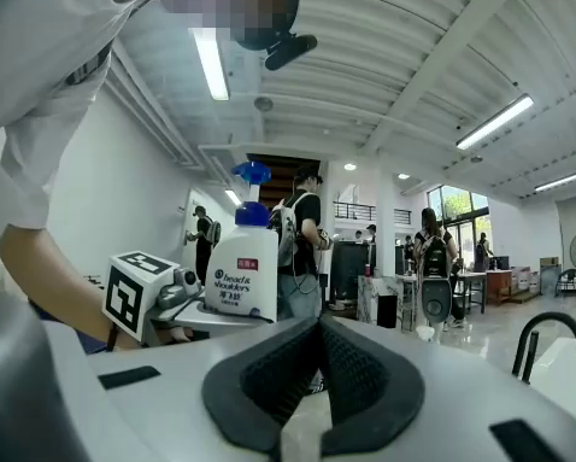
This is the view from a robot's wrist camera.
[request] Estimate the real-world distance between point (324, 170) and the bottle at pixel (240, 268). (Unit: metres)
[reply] It comes to 3.07 m.
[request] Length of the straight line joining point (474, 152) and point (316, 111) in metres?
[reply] I get 2.88 m.
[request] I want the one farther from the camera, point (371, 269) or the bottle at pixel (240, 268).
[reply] Point (371, 269) is deeper.
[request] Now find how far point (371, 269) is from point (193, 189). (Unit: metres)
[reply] Close to 3.93 m.
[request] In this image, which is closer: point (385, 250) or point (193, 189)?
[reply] Closer: point (385, 250)
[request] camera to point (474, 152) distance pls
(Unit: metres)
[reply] Looks like 2.02 m.
